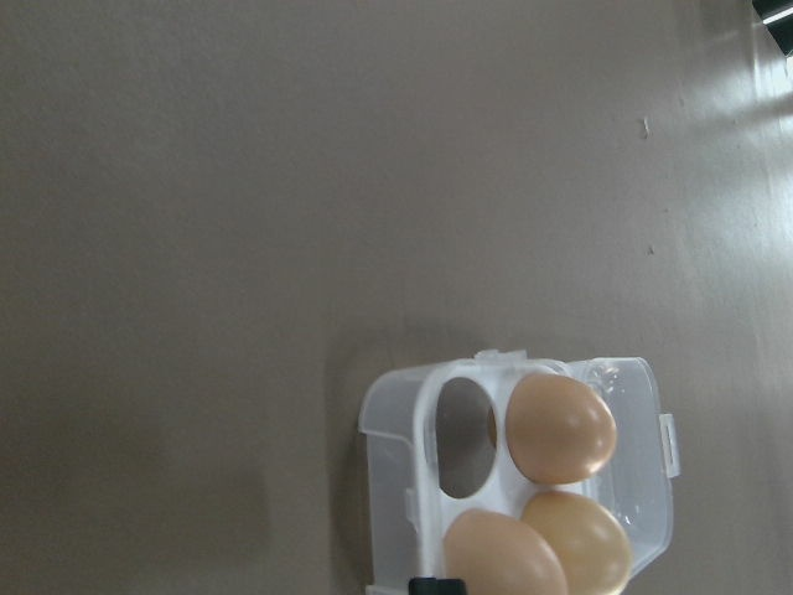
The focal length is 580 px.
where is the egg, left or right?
right
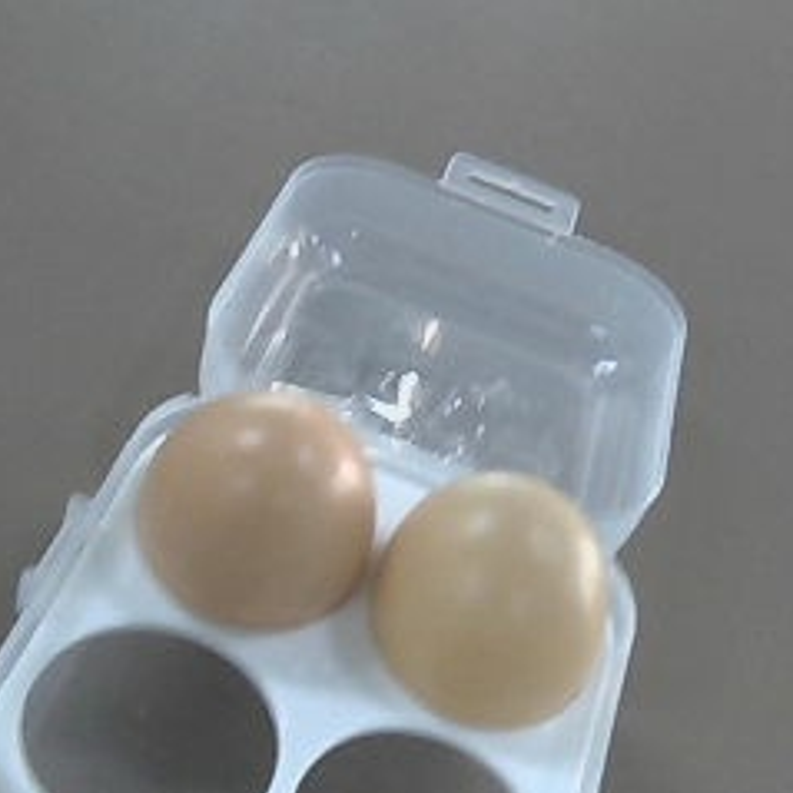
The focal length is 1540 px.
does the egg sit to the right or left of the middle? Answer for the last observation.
left
